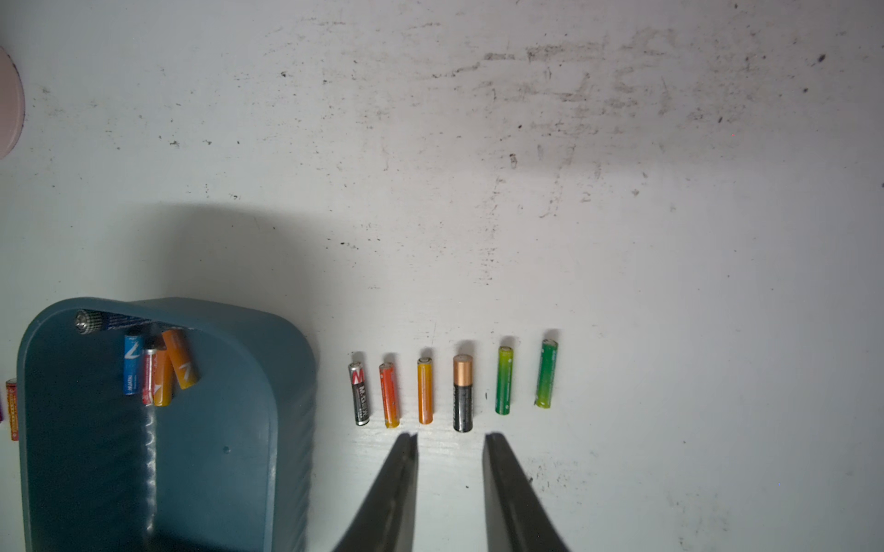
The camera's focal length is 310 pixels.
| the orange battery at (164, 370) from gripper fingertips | 25.4cm |
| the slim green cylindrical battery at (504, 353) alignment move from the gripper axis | right by 4.2cm and down by 5.1cm |
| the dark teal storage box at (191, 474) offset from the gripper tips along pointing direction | 9.3cm |
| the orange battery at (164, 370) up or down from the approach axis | down |
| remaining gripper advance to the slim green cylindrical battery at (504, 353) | 10.4cm |
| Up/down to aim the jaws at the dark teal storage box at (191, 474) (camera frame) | down |
